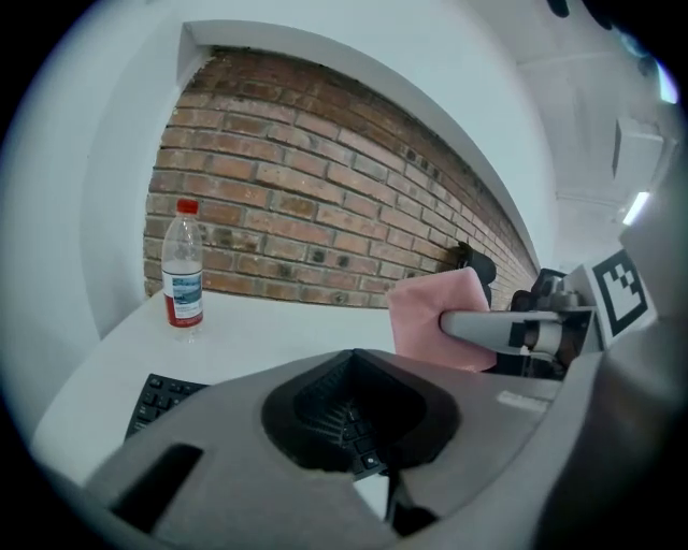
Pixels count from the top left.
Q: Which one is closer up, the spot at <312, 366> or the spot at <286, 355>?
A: The spot at <312, 366>
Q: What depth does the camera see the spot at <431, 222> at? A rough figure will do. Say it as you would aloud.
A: Fifty-eight centimetres
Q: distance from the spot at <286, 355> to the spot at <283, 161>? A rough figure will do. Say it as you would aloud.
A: Forty-four centimetres
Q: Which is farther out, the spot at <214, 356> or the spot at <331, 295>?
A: The spot at <331, 295>
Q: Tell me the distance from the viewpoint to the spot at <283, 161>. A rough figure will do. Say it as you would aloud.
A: Thirty-five centimetres
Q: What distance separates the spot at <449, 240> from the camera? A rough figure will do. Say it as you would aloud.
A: Sixty-four centimetres
